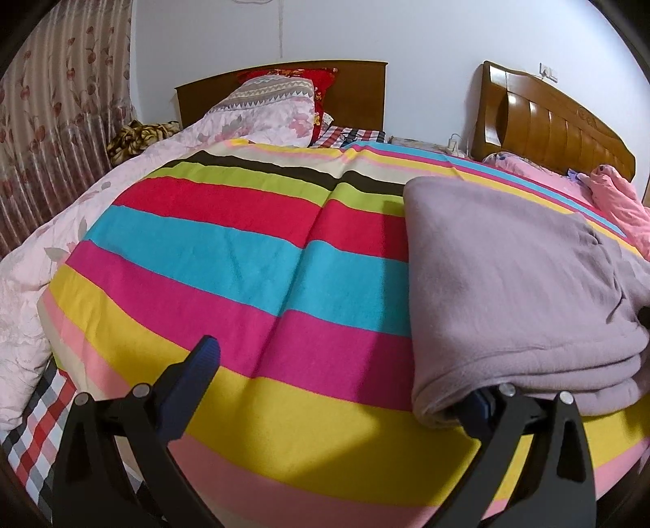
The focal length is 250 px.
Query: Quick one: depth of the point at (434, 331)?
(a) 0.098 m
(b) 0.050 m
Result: a
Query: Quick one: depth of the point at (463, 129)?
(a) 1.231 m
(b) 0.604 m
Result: a
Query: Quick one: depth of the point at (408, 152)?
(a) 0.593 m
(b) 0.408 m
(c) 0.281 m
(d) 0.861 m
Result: b
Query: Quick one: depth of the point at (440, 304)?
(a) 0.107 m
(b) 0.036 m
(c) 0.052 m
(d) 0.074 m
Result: a
